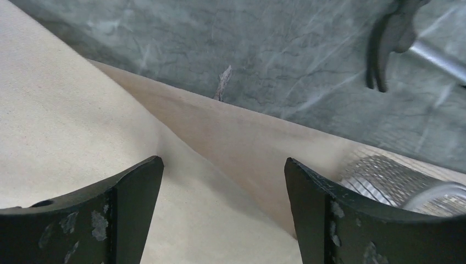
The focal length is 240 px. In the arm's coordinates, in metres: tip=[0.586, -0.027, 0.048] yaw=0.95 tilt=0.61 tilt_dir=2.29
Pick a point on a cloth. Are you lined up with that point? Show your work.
Cloth: at (91, 117)
Going straight down, the gripper lands at: (219, 149)
Offset right in the picture ~ -0.083 m
Offset up in the picture ~ 0.024 m
Picture right, in the arm's axes = (cos(yaw), sin(yaw)) = (cos(0.95), sin(0.95)) = (0.582, 0.813)
Picture up, in the arm's axes = (-sin(yaw), cos(yaw)) = (-0.813, 0.582)
Move = offset right * picture right + offset up * picture up = -0.083 * (0.582, 0.813) + 0.024 * (-0.813, 0.582) = (-0.068, -0.054) m
Target = tip + move = (0.586, -0.027) + (-0.068, -0.054) = (0.518, -0.081) m
Distance to move = sqrt((-0.068)**2 + (-0.054)**2) = 0.087 m
Lined up (within 0.02 m)? 0.087 >= 0.02, so no
